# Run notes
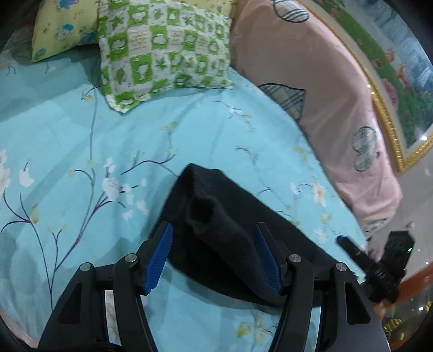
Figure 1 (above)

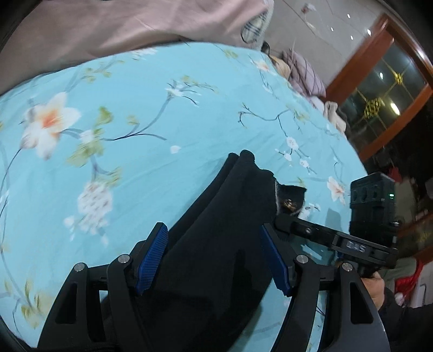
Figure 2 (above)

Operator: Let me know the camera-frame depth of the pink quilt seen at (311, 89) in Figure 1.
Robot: Around 449 millimeters.
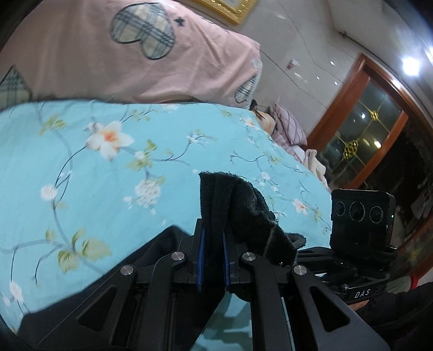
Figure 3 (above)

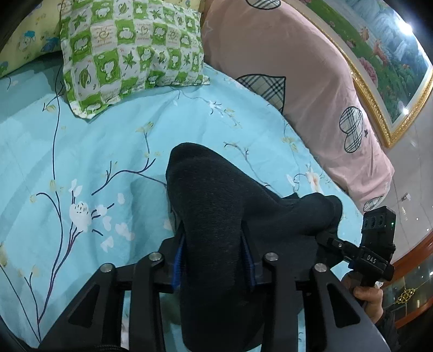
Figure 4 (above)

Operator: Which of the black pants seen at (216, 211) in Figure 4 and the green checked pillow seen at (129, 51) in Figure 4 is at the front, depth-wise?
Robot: The black pants.
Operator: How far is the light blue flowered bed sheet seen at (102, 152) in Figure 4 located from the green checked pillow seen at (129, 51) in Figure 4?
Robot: Around 174 millimeters.
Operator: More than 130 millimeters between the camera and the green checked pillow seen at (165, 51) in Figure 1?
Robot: Yes.
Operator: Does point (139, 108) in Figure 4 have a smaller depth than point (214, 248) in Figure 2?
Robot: No.
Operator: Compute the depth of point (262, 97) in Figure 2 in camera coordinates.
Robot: Around 352 millimeters.
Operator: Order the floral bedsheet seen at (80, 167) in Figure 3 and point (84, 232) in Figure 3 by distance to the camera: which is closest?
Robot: Point (84, 232) in Figure 3.
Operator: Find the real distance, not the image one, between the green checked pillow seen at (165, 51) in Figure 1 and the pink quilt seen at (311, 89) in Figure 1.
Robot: Around 492 millimeters.
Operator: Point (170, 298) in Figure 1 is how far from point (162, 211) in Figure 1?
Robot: Around 108 millimeters.
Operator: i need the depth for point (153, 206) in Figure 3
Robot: Around 286 millimeters.
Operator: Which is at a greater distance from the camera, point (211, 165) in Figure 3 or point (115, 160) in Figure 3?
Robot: Point (211, 165) in Figure 3.
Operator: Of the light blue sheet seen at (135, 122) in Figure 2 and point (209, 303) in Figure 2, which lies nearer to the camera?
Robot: Point (209, 303) in Figure 2.
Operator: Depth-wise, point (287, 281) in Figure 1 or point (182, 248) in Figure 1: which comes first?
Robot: Point (287, 281) in Figure 1.
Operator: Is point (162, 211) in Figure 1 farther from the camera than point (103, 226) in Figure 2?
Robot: Yes.
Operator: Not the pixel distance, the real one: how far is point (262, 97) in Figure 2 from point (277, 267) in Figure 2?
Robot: Around 380 millimeters.
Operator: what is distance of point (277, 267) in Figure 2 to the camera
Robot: Around 75 millimeters.
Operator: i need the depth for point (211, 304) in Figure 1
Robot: Around 174 millimeters.
